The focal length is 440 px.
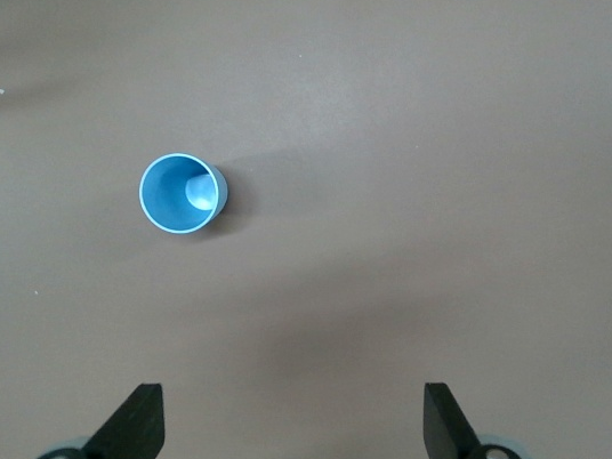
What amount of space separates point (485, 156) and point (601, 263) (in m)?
0.204

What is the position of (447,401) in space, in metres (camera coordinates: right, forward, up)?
(0.042, 0.131, -0.052)

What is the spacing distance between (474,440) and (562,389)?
562mm

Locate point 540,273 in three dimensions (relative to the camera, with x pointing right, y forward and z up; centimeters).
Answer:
(29.8, 54.9, -5.6)

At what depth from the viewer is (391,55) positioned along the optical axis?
1.714 ft

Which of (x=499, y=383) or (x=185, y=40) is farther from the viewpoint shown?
(x=499, y=383)

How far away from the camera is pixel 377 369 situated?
22.36 inches

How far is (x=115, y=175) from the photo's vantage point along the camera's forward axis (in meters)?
0.548

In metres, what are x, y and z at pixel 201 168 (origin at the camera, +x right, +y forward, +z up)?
(-0.123, 0.527, 0.072)

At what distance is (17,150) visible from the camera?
1.793ft

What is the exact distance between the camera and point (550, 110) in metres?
0.525

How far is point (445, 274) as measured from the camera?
0.552 meters

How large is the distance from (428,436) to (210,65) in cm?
49.2

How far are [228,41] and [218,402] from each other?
1.480 ft

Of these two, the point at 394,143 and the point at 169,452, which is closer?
the point at 394,143

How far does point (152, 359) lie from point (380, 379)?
0.295 m

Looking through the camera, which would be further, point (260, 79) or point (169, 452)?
point (169, 452)

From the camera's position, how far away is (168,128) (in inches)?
21.24

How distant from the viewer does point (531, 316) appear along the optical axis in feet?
1.822

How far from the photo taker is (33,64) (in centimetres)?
53.4

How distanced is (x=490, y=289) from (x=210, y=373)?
1.225 feet
